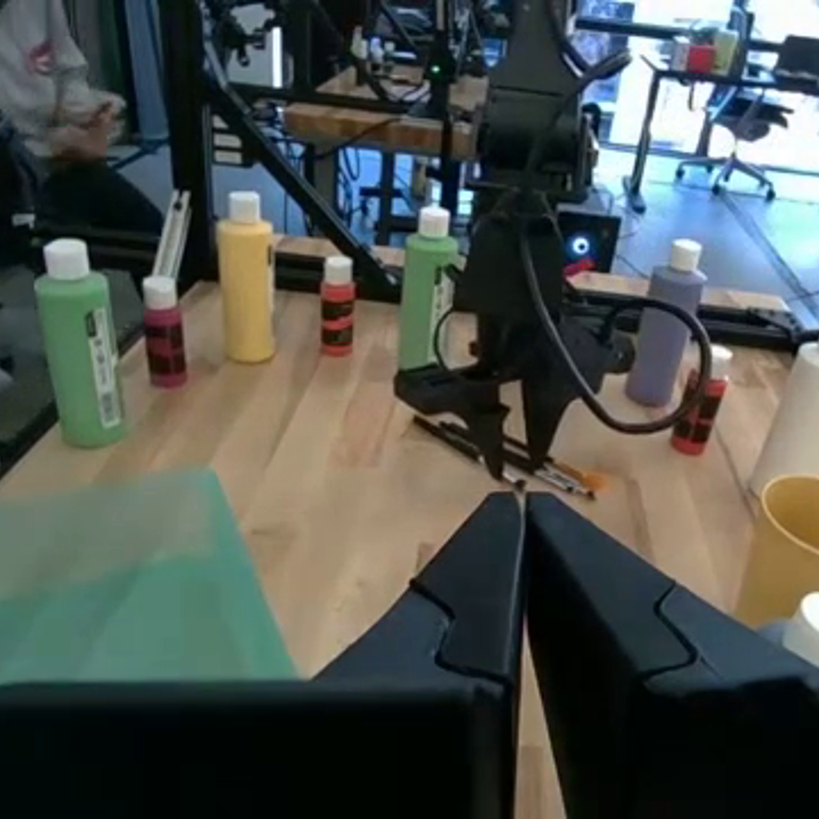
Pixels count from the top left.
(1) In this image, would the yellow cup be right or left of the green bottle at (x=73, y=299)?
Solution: right
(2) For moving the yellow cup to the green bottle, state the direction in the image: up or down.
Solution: up
